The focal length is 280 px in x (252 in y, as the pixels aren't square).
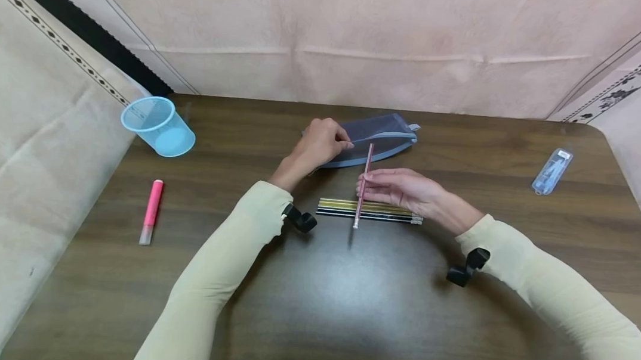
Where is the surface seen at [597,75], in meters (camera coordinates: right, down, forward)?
(0.512, -0.215, 0.485)

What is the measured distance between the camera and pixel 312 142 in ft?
1.447

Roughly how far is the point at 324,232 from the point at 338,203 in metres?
0.064

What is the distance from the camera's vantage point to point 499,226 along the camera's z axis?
1.185ft

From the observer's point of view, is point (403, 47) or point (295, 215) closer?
point (295, 215)

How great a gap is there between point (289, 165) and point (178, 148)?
30.9 cm

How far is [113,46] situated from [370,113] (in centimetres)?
50.5

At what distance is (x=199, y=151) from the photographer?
60.3 cm

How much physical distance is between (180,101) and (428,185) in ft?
1.977

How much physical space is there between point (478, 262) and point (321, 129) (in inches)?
12.25

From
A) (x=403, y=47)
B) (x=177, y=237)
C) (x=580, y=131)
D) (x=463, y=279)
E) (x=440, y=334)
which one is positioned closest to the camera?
(x=463, y=279)

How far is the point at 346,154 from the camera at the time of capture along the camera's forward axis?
0.575 m

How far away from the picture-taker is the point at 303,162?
42.5cm

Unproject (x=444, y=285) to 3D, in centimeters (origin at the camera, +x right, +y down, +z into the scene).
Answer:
(19.9, 18.6, 44.5)

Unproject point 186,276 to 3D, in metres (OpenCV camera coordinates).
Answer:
(-0.164, 0.131, 0.362)

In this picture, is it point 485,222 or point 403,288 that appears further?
point 403,288

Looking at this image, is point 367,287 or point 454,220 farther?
point 367,287

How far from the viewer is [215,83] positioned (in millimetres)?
622

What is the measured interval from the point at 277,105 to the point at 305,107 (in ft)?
0.216

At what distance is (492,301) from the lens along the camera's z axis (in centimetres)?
43.1

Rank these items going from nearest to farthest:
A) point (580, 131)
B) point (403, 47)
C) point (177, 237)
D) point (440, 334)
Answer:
point (440, 334), point (403, 47), point (177, 237), point (580, 131)

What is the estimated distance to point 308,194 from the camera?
53.4 cm

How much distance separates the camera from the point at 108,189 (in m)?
0.567
